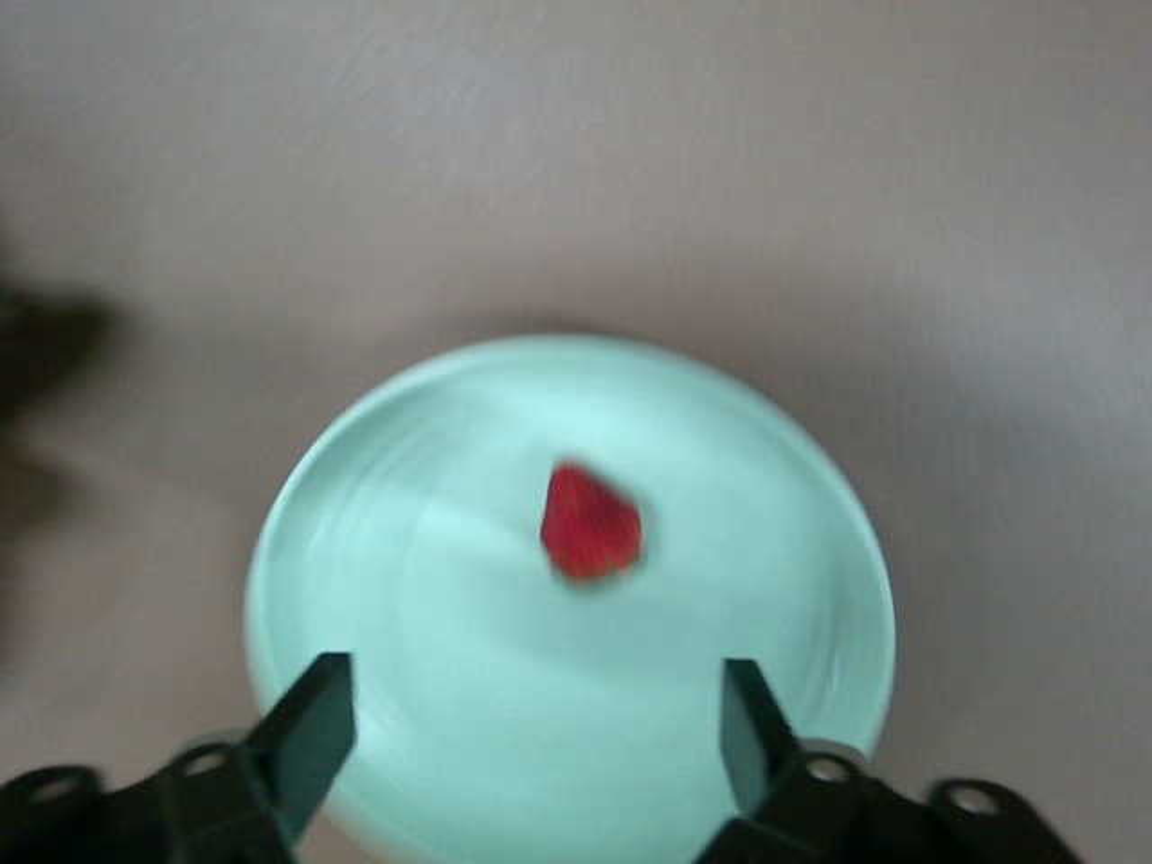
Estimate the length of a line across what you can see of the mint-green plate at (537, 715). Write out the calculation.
Physical size: about 19.4 cm
Edge pixels: (249, 600), (890, 600)
Size in pixels = 890 - 249 = 641 px
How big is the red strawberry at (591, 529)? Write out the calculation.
Physical size: about 3.2 cm
Edge pixels: (584, 580), (600, 479)
Size in pixels = sqrt((600 - 584)^2 + (580 - 479)^2) = 102 px
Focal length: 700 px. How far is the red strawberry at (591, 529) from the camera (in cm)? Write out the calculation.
Distance = focal length * physical size / size in pixels = 700 * 3.2 / 102 = 22.0 cm
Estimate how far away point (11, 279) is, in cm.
22.0
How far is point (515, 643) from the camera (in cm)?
24.3
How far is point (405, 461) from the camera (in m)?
0.222
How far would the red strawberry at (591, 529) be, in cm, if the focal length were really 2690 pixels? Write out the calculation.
Distance = focal length * physical size / size in pixels = 2690 * 3.2 / 102 = 84.4 cm
